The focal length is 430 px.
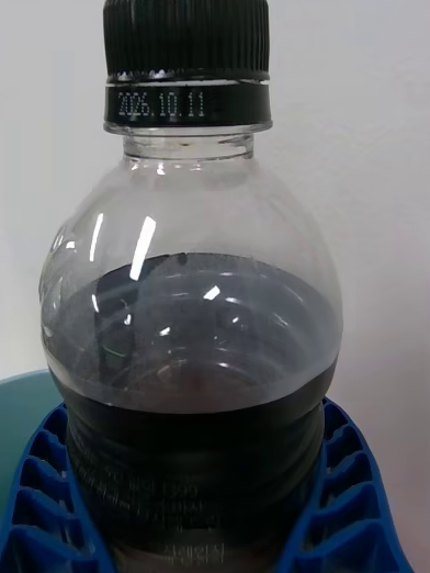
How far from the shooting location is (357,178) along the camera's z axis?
7.04 inches

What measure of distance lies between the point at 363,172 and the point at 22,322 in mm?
415

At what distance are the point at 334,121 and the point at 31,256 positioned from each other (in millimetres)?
315

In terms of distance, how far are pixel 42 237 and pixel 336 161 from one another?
273mm

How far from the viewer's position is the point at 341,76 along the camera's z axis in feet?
0.550

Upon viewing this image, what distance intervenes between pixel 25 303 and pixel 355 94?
392mm

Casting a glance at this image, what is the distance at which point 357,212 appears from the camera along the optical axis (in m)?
0.185

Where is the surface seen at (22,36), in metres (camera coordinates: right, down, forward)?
(-0.131, -0.170, 0.276)

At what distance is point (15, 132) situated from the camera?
0.327m

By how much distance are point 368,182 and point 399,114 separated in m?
0.028

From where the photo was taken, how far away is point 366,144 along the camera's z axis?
17.1cm

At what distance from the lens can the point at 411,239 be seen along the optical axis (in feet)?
0.581

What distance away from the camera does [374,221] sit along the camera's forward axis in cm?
18.2

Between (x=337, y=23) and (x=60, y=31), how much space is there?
0.176 meters

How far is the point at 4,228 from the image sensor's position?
0.411 meters

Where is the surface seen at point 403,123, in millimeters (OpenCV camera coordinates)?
(71, -61, 162)

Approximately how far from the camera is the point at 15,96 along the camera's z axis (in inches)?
12.13

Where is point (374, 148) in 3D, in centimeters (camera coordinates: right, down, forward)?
(6.3, -5.5, 17.1)
